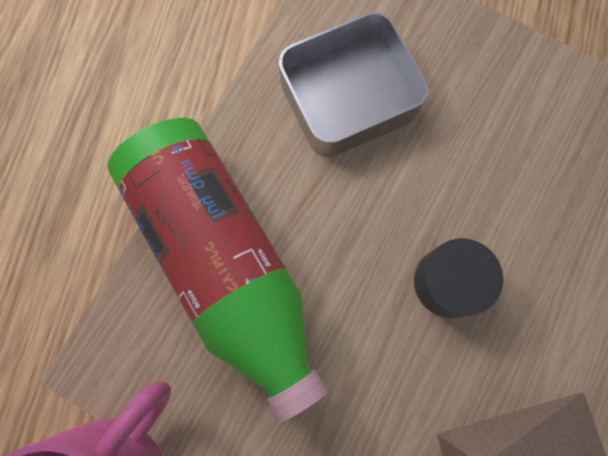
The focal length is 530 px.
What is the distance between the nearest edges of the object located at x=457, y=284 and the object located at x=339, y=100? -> 8.2 cm
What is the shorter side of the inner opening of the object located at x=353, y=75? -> 6.7 cm
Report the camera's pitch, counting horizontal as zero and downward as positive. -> 78 degrees
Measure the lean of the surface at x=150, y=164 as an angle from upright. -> 81 degrees
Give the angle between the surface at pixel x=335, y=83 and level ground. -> 0 degrees
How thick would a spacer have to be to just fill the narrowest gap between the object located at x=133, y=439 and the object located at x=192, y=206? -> 2.6 cm
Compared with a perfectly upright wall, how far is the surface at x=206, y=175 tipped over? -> 53 degrees
